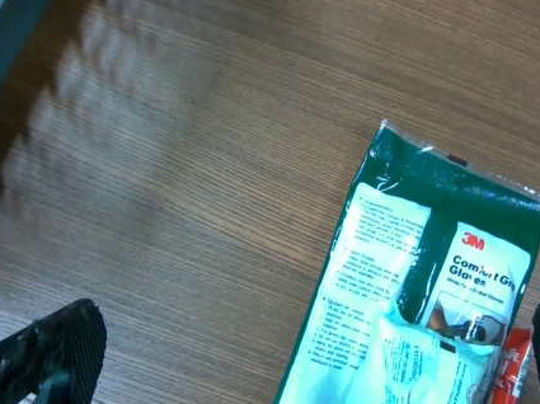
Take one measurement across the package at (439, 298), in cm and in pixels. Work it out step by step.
Physical size ≈ 12.8 cm
Edge pixels: (327, 259), (512, 325)
Apparent size = √((512 - 327)² + (325 - 259)²) = 196 px
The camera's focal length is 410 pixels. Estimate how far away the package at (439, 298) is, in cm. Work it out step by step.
Depth = focal length × physical size / apparent size = 410 × 12.8 / 196 = 26.8 cm
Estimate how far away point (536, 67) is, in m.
0.315
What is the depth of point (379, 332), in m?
0.237
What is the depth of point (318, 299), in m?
0.255
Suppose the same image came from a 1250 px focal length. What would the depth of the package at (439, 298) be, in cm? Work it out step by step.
Depth = focal length × physical size / apparent size = 1250 × 12.8 / 196 = 81.6 cm
